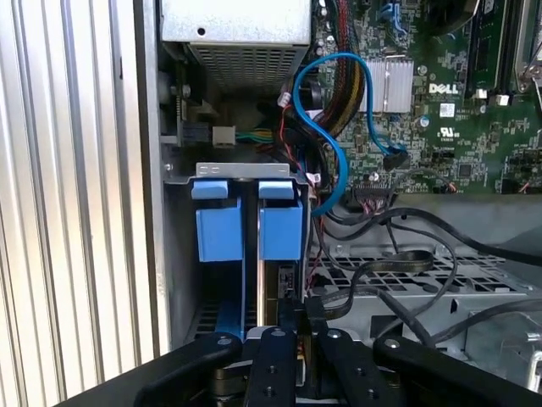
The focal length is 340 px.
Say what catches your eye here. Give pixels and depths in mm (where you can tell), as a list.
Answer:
- bright blue data cable [340, 157]
- green motherboard [440, 101]: 288 mm

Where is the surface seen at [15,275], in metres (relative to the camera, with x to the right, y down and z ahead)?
(-0.247, 0.065, 0.319)

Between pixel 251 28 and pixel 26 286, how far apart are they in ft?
1.085

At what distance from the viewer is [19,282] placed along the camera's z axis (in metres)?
0.321

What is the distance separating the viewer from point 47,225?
0.312m

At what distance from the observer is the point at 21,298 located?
0.324 metres

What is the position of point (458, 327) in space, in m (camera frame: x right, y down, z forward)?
(0.127, 0.082, 0.226)

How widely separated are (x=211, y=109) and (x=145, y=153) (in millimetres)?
82

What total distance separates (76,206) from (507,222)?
0.414 meters

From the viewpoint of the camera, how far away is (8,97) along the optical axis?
289mm

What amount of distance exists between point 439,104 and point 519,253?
5.40 inches

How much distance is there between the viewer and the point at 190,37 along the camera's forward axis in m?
0.138

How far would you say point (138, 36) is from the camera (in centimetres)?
13.5

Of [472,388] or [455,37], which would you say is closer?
[472,388]

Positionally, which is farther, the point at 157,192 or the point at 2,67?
the point at 2,67

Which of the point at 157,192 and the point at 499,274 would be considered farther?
the point at 499,274

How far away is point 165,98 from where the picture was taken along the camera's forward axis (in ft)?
0.502

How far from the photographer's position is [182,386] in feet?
0.312
